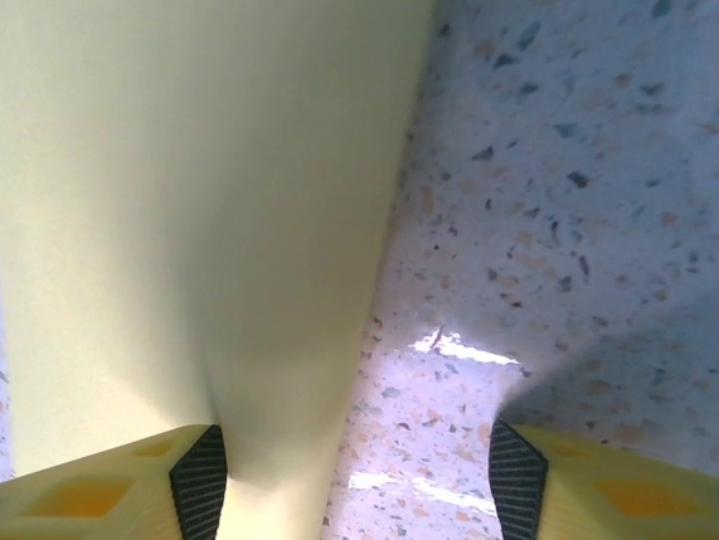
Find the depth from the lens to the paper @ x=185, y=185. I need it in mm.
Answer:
90mm
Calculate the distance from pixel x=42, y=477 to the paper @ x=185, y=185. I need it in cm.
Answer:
5.2cm
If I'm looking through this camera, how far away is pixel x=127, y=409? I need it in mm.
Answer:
123mm
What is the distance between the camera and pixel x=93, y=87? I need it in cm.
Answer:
9.0cm
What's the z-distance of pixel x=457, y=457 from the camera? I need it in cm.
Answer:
9.9cm
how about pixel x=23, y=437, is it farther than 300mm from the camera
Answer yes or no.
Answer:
no
